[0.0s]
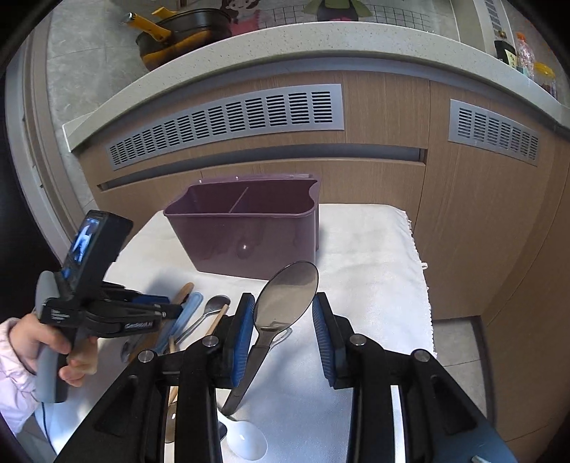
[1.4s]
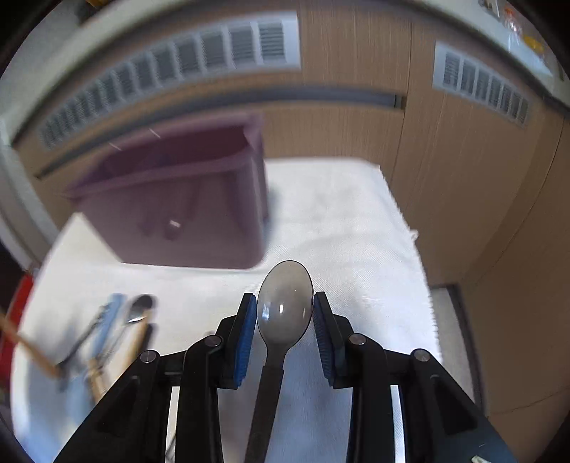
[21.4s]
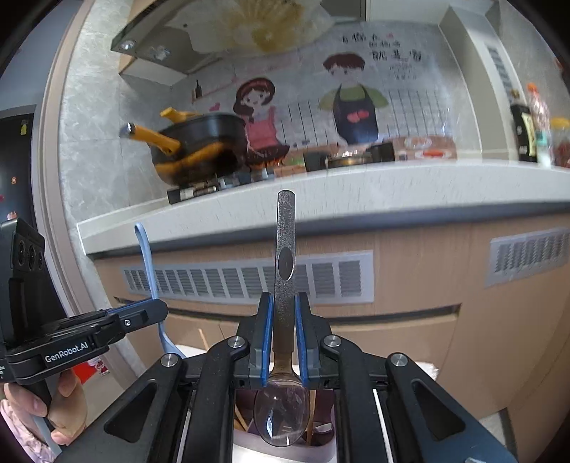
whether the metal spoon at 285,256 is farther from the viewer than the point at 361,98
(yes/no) no
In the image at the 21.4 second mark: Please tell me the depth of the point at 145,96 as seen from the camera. It's about 0.712 m away.
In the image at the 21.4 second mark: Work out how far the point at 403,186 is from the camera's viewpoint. I'd estimate 0.218 m.
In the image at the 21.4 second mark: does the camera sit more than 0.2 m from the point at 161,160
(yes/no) yes
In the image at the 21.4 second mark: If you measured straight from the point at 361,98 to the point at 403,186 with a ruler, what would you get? 0.674 m or so.
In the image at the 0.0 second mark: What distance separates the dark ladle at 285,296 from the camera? Somewhere near 0.133 m.
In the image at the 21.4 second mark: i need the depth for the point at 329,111 0.718 m, roughly.
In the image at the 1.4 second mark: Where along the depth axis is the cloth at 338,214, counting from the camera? About 0.220 m.
